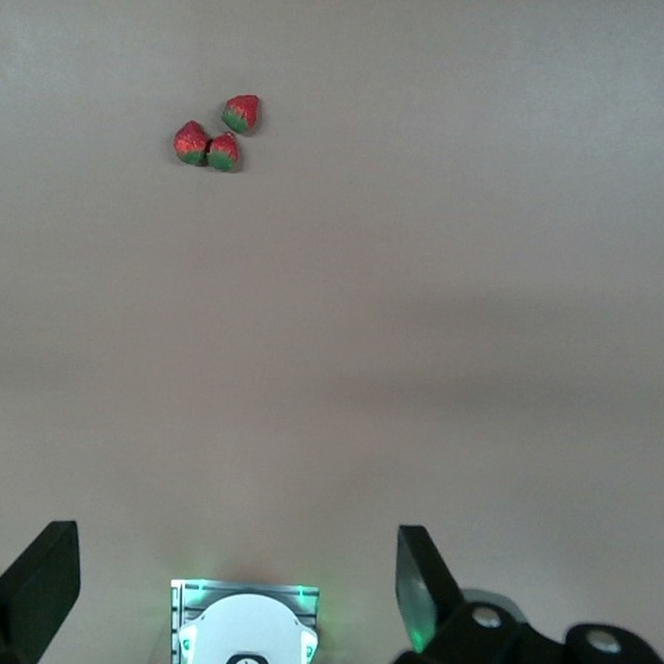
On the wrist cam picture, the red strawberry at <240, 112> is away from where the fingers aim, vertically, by 9 inches up.
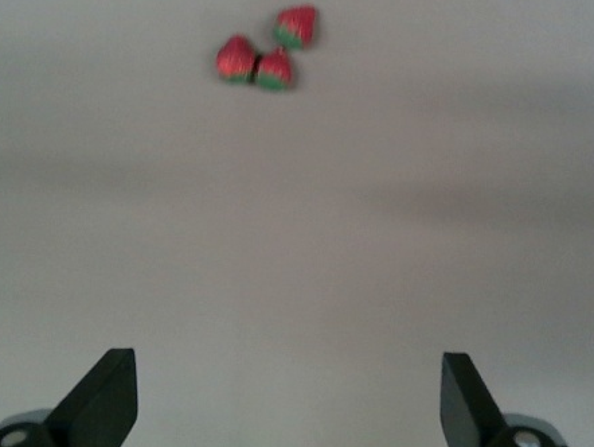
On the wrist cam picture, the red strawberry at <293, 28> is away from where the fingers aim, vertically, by 6 inches up.
